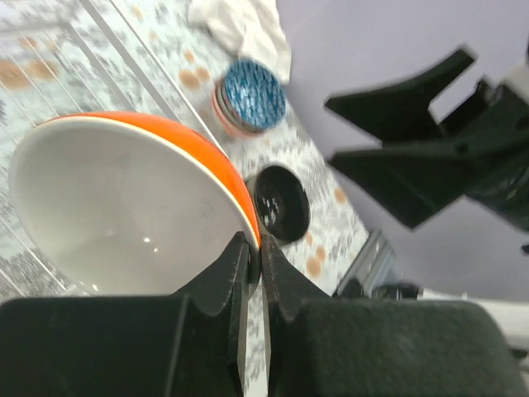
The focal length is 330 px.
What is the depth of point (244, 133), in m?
0.52
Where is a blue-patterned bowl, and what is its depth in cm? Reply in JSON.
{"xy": [254, 93], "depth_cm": 53.9}
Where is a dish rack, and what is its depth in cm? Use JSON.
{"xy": [54, 76], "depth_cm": 40.9}
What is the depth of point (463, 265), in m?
0.73
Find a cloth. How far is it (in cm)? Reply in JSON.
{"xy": [245, 26], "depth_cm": 62.9}
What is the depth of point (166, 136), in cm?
11.5
